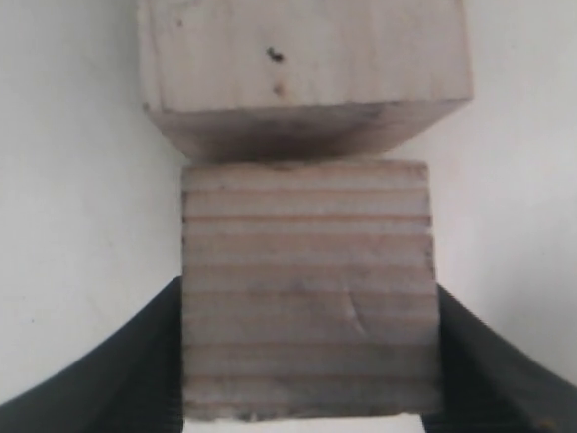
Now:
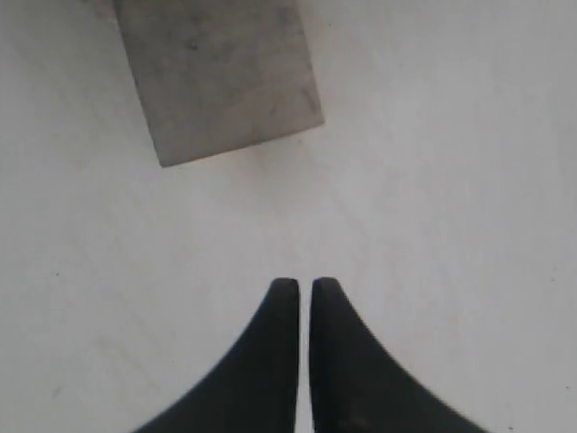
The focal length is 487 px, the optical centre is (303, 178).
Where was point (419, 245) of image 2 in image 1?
out of view
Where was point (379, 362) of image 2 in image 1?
on the gripper
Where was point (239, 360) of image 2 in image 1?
on the gripper
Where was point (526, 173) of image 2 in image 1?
out of view
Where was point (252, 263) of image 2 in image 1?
out of view
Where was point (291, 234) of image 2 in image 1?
out of view
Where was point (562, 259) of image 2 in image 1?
out of view
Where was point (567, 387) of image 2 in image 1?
out of view
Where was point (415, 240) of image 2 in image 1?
out of view
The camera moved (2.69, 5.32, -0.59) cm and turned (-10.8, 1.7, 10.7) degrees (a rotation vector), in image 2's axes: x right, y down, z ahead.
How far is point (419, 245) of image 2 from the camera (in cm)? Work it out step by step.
In image 1: out of view, so can't triangulate
Depth by eye ≈ 15.6 cm
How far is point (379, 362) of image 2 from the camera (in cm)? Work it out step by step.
In image 1: it moves with the camera, so can't triangulate
Depth by eye ≈ 8.0 cm
